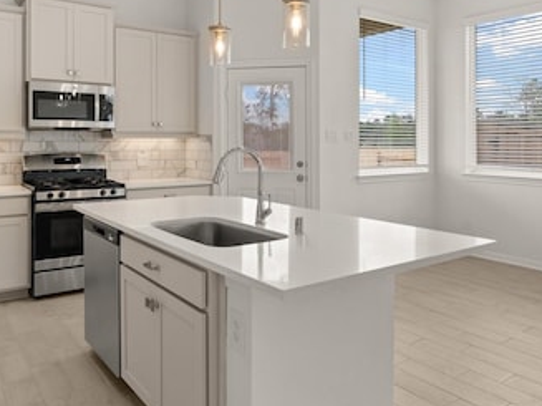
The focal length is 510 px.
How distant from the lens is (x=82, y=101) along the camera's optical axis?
4490mm

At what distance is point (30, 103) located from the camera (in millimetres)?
4238

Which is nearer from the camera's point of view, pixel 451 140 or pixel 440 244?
pixel 440 244

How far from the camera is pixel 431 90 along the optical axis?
230 inches

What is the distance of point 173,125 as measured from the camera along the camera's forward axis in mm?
5130

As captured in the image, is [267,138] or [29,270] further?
[267,138]

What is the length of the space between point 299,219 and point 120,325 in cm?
108

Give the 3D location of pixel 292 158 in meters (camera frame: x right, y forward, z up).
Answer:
(0.21, 4.97, 0.45)

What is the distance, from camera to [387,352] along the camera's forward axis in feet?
7.09

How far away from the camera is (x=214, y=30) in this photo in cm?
249

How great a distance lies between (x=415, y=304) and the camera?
4.14m

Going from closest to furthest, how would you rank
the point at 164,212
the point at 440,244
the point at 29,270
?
1. the point at 440,244
2. the point at 164,212
3. the point at 29,270

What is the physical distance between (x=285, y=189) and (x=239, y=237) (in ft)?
8.38

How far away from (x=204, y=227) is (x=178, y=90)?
2.84 metres

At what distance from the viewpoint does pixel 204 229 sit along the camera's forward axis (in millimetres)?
2645

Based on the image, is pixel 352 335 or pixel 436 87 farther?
pixel 436 87

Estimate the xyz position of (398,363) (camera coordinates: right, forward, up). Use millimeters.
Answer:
(733, 3063, -906)

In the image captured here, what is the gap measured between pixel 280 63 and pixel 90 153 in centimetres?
202

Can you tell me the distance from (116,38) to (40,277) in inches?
88.0

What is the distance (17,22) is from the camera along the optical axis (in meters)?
4.17

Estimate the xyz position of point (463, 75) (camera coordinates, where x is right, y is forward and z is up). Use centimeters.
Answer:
(215, 559, 144)

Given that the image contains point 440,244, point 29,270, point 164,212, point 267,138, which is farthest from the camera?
point 267,138

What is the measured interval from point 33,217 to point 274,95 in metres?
2.40
